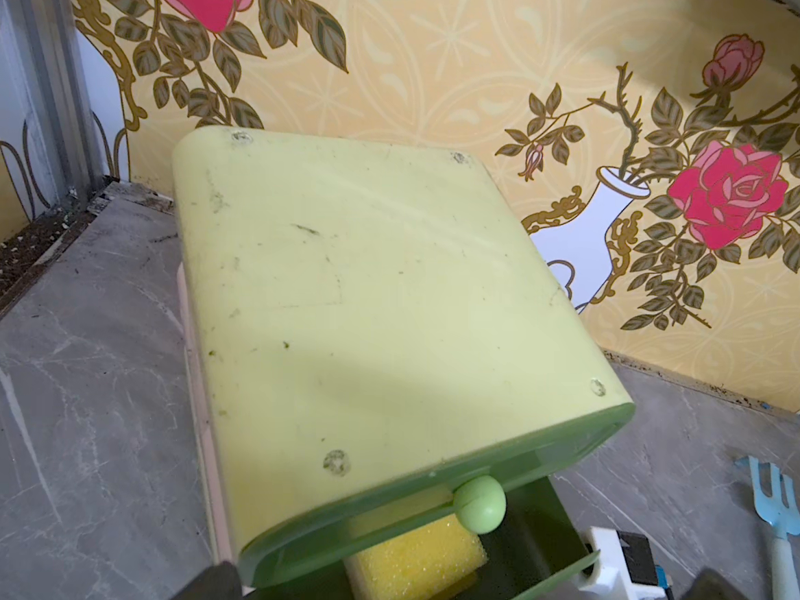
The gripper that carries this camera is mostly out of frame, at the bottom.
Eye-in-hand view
Horizontal alignment with the yellow sponge requires moving which way, left or right?
left

Is the round green knob @ column 477, row 501 leftwards compared to the claw?
no

how much further does the gripper need to advance to be level with the round green knob @ column 477, row 501
0.087 meters

Range to the yellow sponge?
0.216 meters

